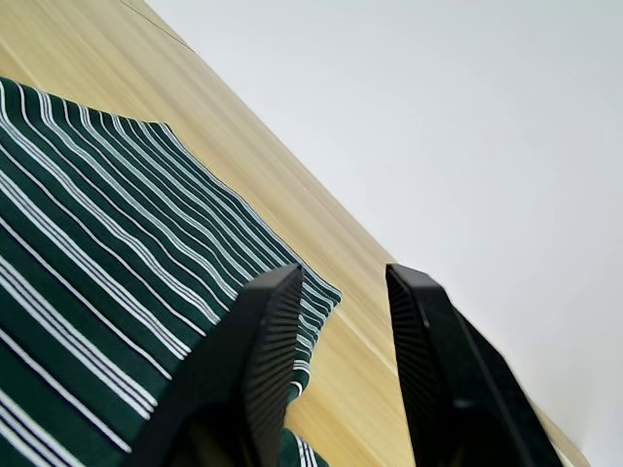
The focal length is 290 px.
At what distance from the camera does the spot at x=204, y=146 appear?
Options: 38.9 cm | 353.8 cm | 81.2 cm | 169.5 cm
38.9 cm
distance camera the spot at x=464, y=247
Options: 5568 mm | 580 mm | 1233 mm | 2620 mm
580 mm
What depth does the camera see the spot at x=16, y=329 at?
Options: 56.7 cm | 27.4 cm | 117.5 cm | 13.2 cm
13.2 cm
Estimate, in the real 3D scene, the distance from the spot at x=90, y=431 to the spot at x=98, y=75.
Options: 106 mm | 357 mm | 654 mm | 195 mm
357 mm
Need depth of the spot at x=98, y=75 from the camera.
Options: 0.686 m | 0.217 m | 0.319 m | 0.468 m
0.319 m
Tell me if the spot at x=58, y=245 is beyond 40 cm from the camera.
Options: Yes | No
No
